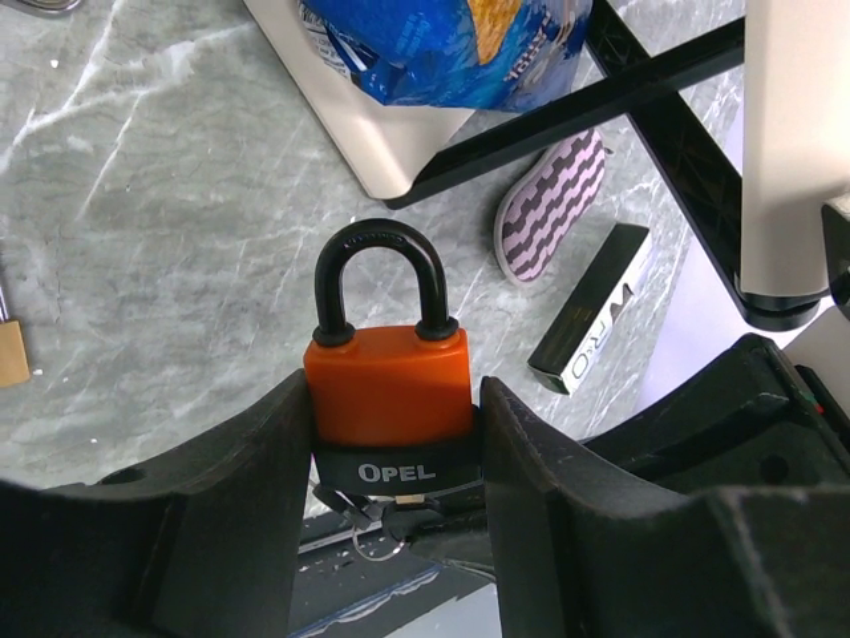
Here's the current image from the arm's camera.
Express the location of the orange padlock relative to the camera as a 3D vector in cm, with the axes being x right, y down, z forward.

[-0.8, 1.6, 12.7]

